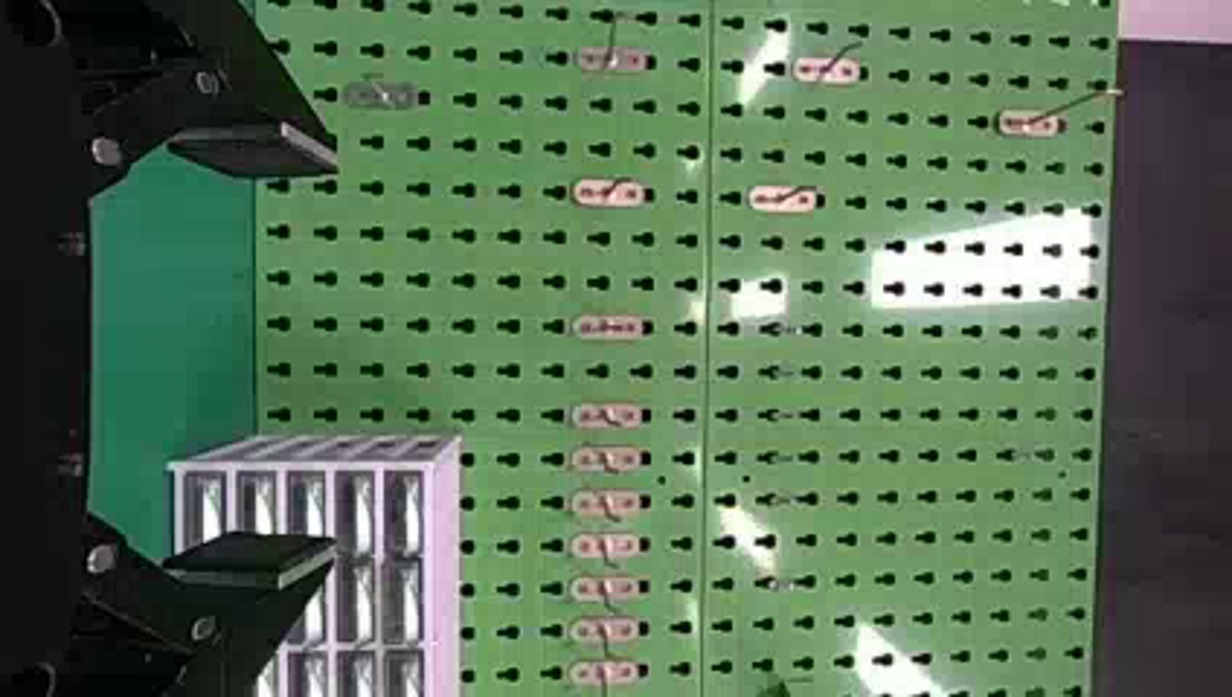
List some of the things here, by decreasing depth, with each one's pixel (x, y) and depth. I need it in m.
- green metal pegboard: [771, 297], 0.719 m
- white plastic drawer cabinet: [385, 622], 0.545 m

